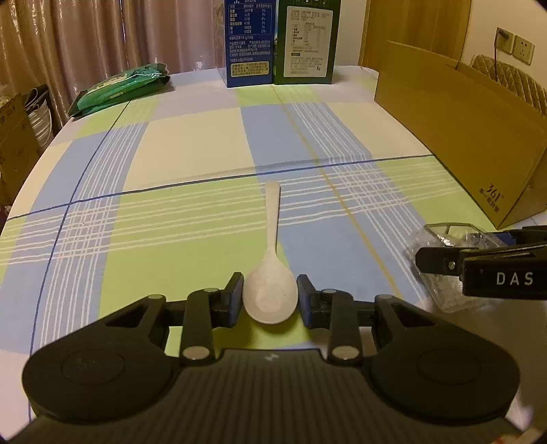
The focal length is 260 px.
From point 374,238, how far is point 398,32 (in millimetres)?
744

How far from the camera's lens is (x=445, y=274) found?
0.130 meters

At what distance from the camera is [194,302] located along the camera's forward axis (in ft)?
0.300

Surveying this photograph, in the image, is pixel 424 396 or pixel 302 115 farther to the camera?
pixel 302 115

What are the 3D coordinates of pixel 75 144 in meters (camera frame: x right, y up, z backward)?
(-0.311, 0.117, -0.305)

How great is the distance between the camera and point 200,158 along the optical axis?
274 millimetres

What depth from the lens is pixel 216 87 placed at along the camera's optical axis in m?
0.442

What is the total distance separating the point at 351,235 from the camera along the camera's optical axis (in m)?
0.205

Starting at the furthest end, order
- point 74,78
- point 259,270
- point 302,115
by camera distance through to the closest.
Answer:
point 74,78, point 302,115, point 259,270

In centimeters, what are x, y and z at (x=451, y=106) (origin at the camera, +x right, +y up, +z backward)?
(23.2, 14.4, -24.4)

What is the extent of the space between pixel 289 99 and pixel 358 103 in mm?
129

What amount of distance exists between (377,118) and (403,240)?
25.9 centimetres

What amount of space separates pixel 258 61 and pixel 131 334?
1.582ft

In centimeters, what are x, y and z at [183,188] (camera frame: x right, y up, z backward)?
(-8.6, 2.9, -23.9)

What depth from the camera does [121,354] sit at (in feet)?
0.172

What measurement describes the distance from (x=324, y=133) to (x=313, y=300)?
26.4cm

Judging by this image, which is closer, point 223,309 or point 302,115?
point 223,309

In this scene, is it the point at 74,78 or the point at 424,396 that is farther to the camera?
the point at 74,78

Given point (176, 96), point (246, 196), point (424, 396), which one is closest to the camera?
point (424, 396)

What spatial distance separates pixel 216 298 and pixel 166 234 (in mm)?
115

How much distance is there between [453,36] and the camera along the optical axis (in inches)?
22.44

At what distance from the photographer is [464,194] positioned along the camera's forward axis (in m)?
0.251

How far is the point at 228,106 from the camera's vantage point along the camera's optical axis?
375 mm
